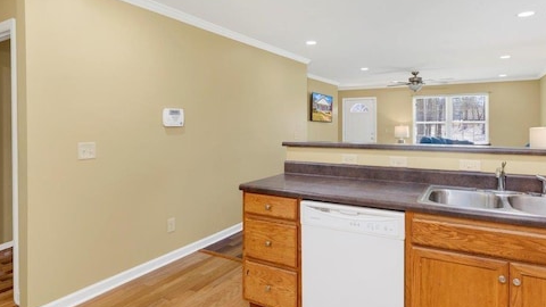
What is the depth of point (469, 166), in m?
2.146
